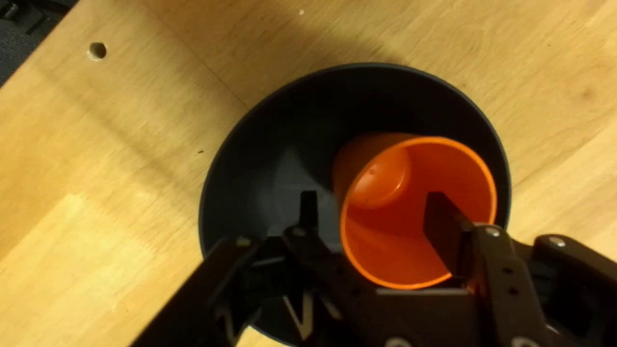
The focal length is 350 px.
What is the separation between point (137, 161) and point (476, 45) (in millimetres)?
234

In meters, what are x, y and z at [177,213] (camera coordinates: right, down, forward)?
(-0.091, 0.026, 0.244)

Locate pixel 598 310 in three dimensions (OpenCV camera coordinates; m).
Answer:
(0.081, 0.038, 0.099)

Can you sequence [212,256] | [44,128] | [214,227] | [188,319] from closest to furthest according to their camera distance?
[188,319], [212,256], [214,227], [44,128]

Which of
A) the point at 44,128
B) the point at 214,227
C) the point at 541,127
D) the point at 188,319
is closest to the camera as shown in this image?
the point at 188,319

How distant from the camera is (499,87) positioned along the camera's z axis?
9.51 inches

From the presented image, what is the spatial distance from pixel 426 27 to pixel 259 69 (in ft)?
0.358

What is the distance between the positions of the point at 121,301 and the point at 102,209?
7.3 centimetres

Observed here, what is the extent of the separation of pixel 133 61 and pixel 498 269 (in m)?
0.216

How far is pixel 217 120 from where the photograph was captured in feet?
0.747

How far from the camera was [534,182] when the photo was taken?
10.50 inches

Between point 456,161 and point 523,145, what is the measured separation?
0.118 metres

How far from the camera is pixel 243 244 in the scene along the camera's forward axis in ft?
0.376

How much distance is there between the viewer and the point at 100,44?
0.207 m

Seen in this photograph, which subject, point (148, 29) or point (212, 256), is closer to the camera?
point (212, 256)

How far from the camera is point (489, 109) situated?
0.806 feet

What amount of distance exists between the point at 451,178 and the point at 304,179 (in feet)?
0.320

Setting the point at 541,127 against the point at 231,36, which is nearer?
the point at 231,36

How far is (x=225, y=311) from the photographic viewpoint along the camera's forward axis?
0.092 metres

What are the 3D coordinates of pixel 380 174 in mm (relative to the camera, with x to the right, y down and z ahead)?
(47, -1, 235)

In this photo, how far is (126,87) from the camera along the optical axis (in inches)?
8.50

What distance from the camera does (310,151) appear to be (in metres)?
0.237

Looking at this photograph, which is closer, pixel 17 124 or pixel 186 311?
pixel 186 311
